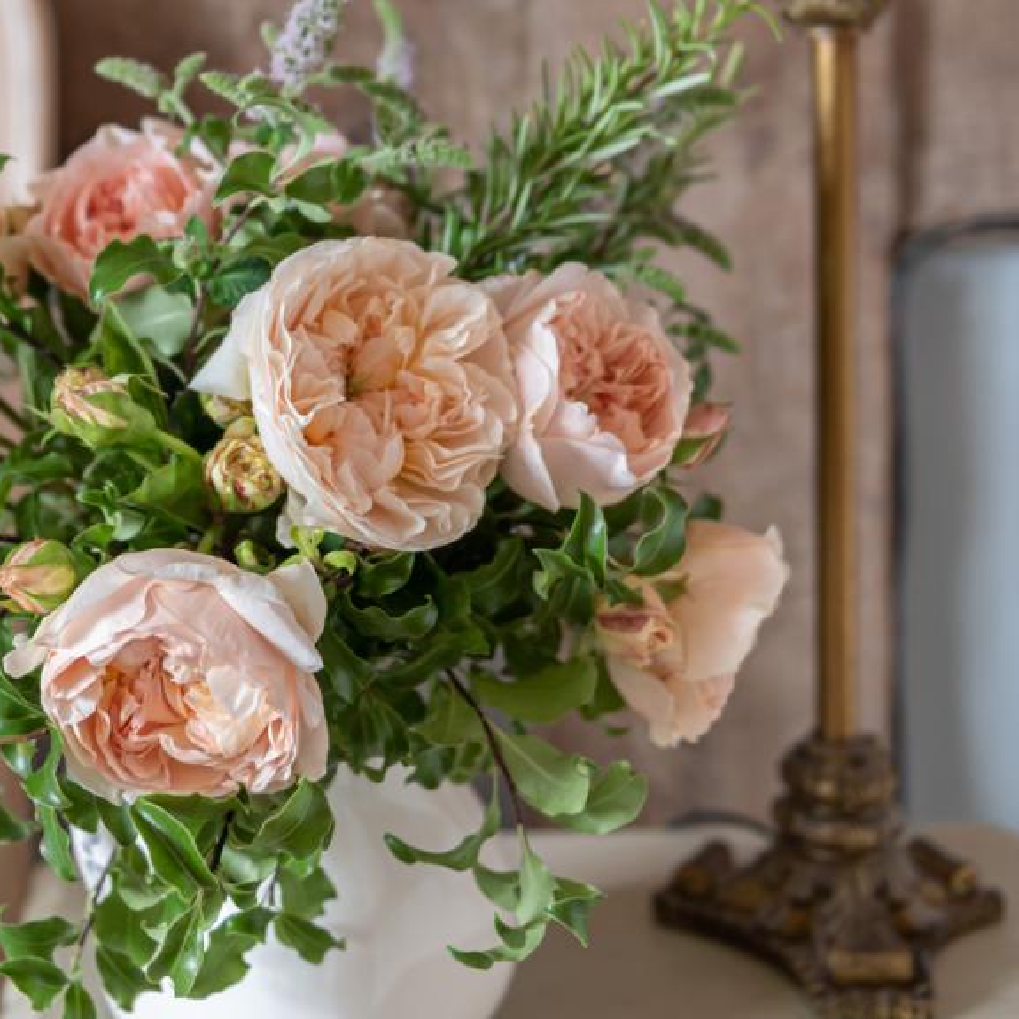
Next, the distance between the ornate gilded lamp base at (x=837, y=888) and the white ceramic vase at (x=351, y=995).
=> 21.9cm
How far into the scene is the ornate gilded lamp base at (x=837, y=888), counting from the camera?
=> 88.0cm
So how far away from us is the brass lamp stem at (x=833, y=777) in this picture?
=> 89.7cm
